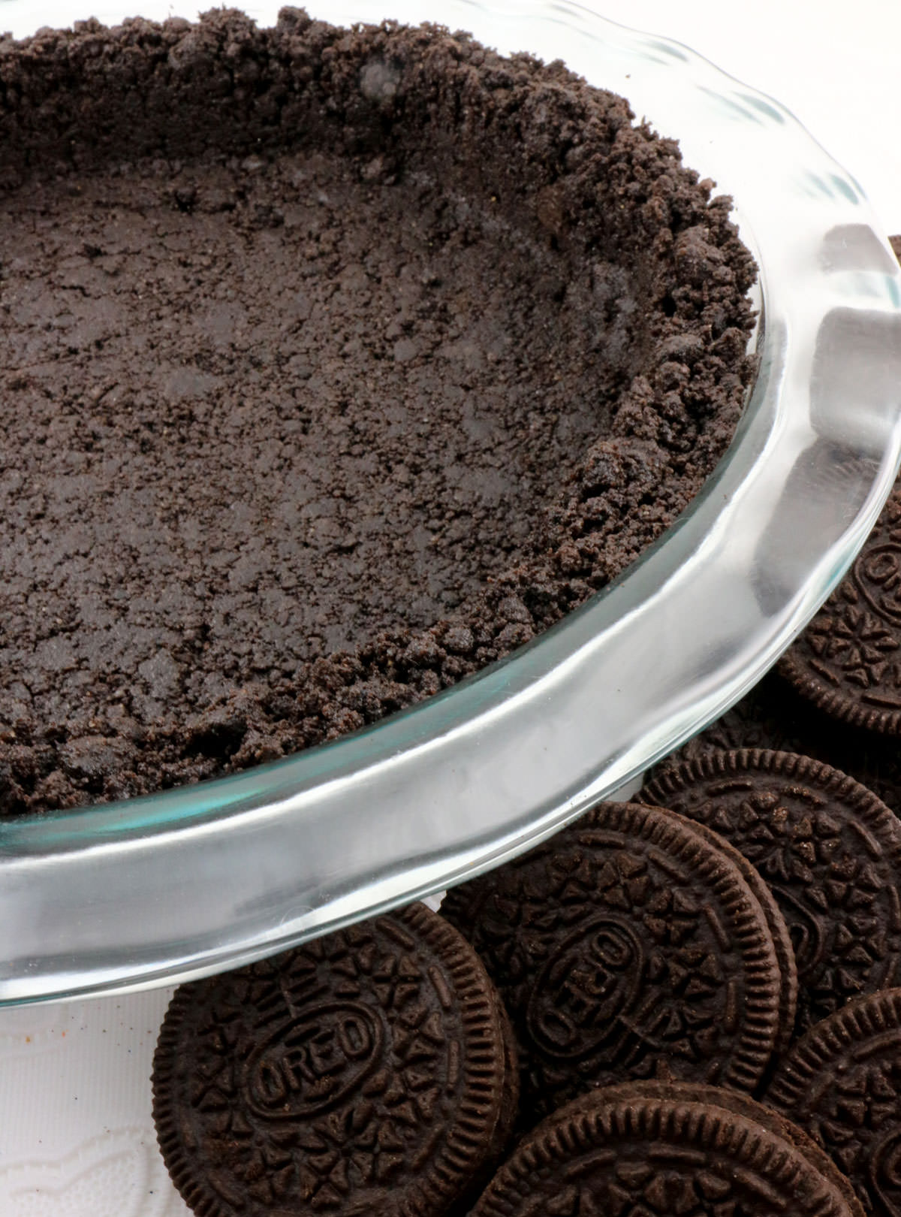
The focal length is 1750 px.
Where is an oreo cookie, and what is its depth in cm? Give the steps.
Location: (626, 957)
Edge pixels: (456, 889), (779, 1028)
Apparent size = sqrt((779 - 456)^2 + (1028 - 889)^2) = 352 px
Physical size ≈ 4.2 cm
Depth = focal length * physical size / apparent size = 1750 * 4.2 / 352 = 20.9 cm
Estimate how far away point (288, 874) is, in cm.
17.6
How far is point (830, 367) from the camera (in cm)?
20.9
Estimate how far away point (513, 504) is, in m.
0.224
